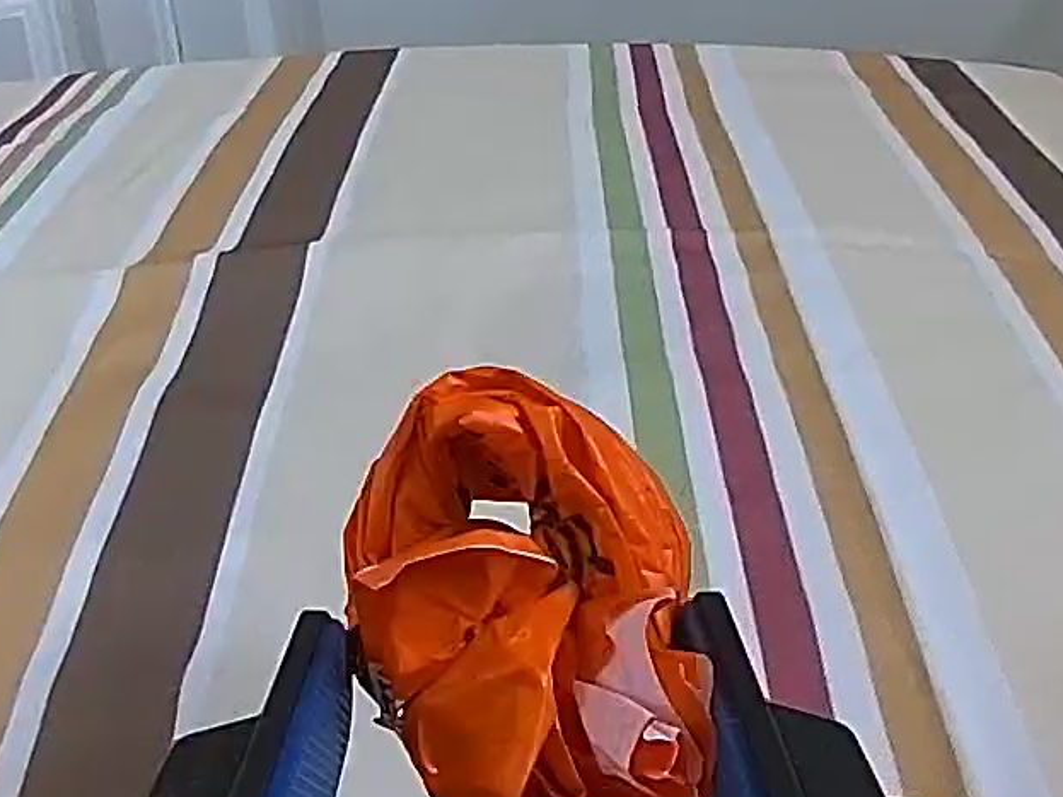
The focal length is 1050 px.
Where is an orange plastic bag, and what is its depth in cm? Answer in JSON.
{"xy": [555, 714], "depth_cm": 10.0}
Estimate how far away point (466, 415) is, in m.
0.116
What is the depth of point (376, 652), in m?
0.110
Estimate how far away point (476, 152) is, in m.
0.402
